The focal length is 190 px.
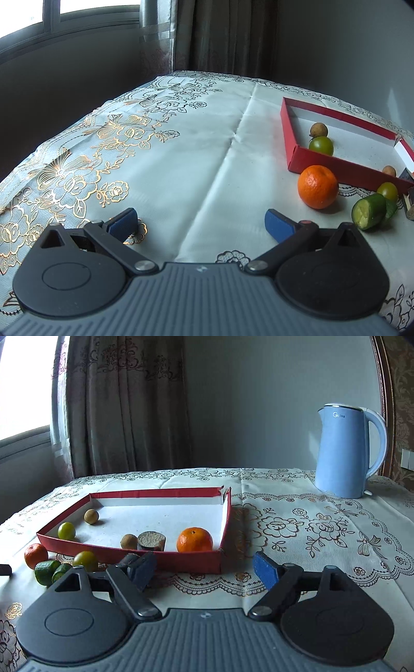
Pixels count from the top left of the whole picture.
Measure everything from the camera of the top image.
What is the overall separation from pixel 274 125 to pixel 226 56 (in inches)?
25.75

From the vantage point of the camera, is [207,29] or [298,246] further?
[207,29]

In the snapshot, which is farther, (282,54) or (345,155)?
(282,54)

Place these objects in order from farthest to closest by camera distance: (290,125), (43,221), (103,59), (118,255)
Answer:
(103,59) > (290,125) > (43,221) > (118,255)

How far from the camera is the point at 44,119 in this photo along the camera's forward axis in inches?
20.66

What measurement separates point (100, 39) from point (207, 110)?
0.59 metres

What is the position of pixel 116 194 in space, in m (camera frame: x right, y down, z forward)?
(-0.081, 0.029, 0.170)

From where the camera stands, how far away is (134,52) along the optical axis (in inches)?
26.25

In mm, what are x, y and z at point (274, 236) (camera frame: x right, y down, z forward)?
(52, 52, 126)

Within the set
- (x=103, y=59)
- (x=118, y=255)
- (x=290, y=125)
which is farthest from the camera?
(x=103, y=59)

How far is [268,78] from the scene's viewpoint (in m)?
1.21

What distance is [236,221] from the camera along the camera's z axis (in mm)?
153

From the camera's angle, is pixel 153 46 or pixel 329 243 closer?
pixel 329 243

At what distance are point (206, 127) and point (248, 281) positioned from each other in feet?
0.82

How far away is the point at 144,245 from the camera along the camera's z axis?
131 mm

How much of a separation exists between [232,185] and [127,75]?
721 mm

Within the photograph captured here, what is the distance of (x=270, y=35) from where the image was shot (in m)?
1.01

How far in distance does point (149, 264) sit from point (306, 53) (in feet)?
4.43

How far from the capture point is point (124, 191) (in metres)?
0.17

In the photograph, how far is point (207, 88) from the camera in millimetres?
454

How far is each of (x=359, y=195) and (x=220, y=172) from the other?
7.01 inches

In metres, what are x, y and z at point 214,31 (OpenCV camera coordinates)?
(0.055, -0.557, 0.673)

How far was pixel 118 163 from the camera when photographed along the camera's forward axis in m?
0.21
